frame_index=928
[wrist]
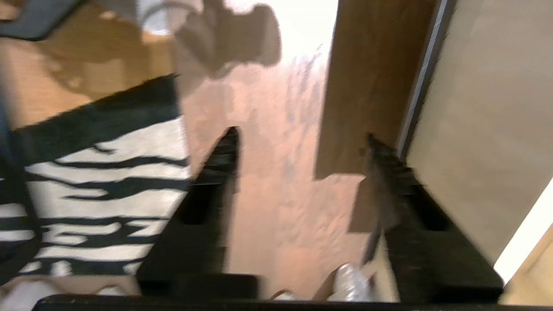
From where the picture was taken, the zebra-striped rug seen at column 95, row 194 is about 663 mm away.
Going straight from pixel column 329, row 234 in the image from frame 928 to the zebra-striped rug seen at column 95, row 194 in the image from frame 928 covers 592 mm.
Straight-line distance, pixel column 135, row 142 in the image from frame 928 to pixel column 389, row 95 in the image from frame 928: 537 mm.
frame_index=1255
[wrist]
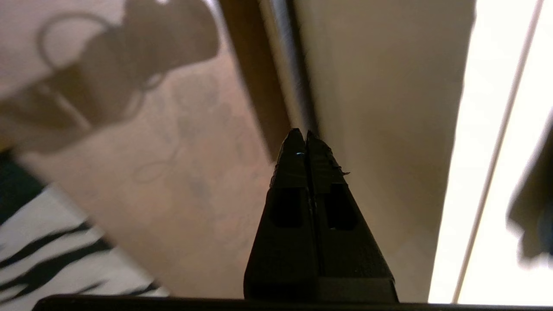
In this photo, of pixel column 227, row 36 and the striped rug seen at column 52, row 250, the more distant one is the striped rug seen at column 52, row 250.
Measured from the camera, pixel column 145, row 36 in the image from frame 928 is 496 mm away.
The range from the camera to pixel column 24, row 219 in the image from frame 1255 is 516 mm.
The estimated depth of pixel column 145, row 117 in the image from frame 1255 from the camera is 483 mm.
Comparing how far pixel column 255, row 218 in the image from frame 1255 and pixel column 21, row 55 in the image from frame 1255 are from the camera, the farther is pixel column 255, row 218 in the image from frame 1255.
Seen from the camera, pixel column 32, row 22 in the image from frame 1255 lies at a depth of 372 mm.
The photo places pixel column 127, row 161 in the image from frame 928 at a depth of 621 mm.
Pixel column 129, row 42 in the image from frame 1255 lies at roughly 416 mm from the camera.
